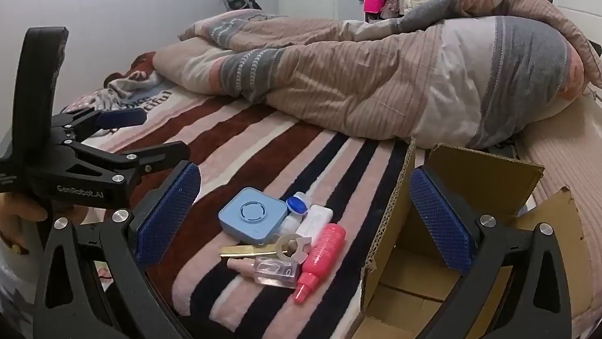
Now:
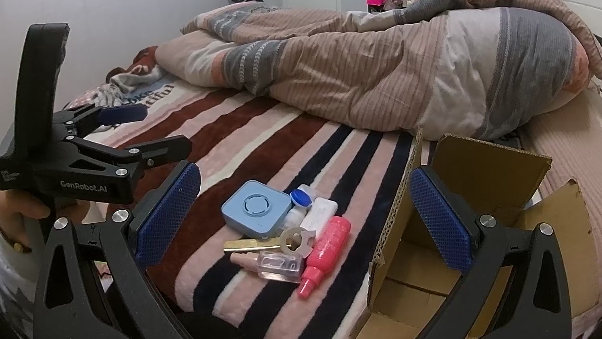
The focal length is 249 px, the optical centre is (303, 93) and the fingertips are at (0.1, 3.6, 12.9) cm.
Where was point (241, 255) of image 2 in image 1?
[237, 260]
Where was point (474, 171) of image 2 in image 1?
[466, 180]
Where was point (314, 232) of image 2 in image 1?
[310, 239]
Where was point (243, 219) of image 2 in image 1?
[240, 226]
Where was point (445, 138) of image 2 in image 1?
[438, 147]
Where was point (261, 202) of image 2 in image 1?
[257, 209]
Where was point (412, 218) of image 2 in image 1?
[407, 224]
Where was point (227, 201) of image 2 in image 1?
[224, 208]
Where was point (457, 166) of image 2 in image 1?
[451, 173]
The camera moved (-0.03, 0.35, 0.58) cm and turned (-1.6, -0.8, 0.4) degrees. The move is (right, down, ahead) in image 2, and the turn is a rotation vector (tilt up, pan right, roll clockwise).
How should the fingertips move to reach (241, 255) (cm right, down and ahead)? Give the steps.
In image 1: (237, 260)
Lens distortion: too large to triangulate
Depth by eye ≈ 25.1 cm
Right of the camera ≈ -7.6 cm
Down from the camera ≈ 19.7 cm
Offset = (right, down, depth) - fingertips = (-7.6, 19.7, 25.1) - (0.1, 3.6, 12.9) = (-7.7, 16.1, 12.2) cm
Would closing now pinch that exact spot? no
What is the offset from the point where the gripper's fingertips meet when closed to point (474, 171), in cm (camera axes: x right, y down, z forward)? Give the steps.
In image 1: (466, 180)
Lens distortion: too large to triangulate
Depth by eye ≈ 19.2 cm
Right of the camera ≈ 16.7 cm
Down from the camera ≈ 7.5 cm
Offset = (right, down, depth) - fingertips = (16.7, 7.5, 19.2) - (0.1, 3.6, 12.9) = (16.6, 3.9, 6.3) cm
Would closing now pinch that exact spot? no
